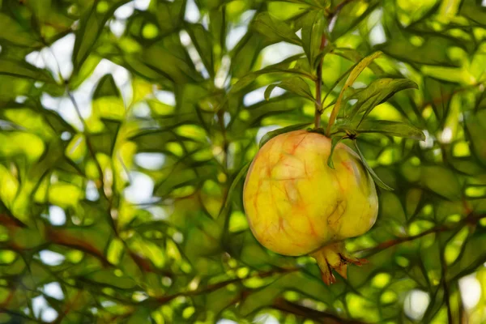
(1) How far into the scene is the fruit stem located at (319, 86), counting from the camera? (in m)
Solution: 0.654 m.
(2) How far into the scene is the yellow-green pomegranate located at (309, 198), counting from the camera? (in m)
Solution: 0.595 m.
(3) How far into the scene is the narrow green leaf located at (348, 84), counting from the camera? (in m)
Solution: 0.606 m.
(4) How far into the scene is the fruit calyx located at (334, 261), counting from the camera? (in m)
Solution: 0.628 m.
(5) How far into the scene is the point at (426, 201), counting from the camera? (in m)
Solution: 0.769 m.
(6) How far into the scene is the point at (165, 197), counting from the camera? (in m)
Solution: 0.775 m.
